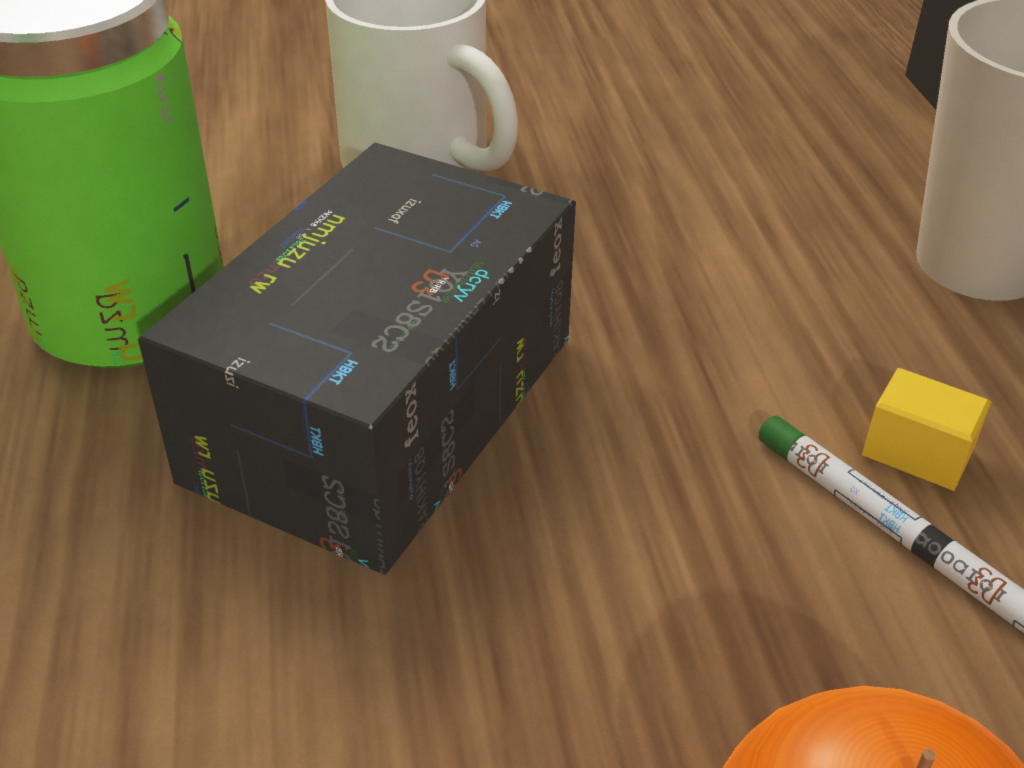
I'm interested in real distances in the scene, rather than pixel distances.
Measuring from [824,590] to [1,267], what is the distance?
0.346 metres

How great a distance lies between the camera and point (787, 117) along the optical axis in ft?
1.951

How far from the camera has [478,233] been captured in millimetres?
404

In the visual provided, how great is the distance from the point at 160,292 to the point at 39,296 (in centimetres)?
4.2

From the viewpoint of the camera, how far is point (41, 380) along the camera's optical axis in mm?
442

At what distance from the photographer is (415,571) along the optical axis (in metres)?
0.377

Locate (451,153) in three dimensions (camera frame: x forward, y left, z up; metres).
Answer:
(0.530, 0.026, 0.101)

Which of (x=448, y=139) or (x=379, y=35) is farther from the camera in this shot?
(x=448, y=139)

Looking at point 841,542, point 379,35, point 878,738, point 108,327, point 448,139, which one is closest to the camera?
point 878,738

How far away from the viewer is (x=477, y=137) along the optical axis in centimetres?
54.1

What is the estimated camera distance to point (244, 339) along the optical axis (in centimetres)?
36.1

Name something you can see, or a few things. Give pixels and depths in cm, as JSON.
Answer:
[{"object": "box", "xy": [364, 350], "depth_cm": 35.8}]

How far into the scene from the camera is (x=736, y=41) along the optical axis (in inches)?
25.85

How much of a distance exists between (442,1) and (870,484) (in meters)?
0.294

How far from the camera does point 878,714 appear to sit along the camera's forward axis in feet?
0.850

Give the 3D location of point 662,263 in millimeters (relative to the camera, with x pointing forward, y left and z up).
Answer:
(501, -62, 50)

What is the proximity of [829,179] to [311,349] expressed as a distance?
0.964ft

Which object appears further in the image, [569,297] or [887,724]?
[569,297]
